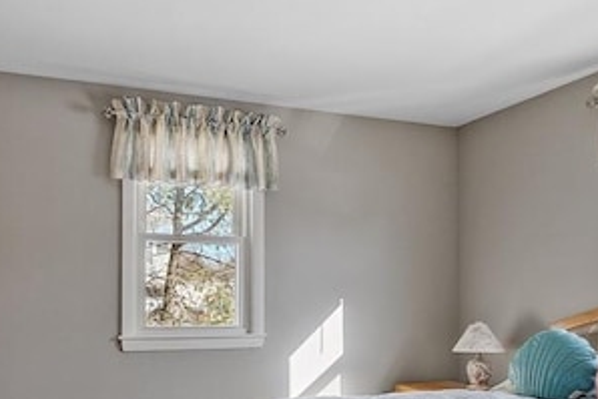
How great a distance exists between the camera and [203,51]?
9.69 ft

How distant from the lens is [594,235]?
336 cm

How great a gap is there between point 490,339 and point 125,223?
91.5 inches

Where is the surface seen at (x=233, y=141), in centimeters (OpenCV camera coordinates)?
(-42, -34, 356)

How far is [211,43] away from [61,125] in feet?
3.31

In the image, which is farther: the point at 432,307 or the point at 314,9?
the point at 432,307

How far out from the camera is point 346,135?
4.06 metres

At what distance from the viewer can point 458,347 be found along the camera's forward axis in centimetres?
358

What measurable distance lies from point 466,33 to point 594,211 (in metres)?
1.27

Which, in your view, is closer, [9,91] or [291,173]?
[9,91]

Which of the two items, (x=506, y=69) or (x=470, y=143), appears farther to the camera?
(x=470, y=143)

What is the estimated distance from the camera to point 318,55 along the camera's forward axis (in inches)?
122

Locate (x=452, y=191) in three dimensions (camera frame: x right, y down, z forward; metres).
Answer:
(1.08, -0.03, 4.39)

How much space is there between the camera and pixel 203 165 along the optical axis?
3442 mm

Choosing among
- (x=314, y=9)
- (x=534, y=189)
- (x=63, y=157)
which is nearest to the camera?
(x=314, y=9)

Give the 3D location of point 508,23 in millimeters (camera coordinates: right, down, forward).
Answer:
(918, -772, 2876)

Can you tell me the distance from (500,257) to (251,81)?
2.01m

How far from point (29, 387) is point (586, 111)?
3.46 meters

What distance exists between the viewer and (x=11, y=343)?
2828 millimetres

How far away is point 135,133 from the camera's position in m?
3.28

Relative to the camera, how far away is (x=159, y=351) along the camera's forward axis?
10.5ft

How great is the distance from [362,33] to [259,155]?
1.03 m

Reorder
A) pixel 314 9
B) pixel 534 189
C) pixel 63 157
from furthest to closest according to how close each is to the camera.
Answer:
1. pixel 534 189
2. pixel 63 157
3. pixel 314 9
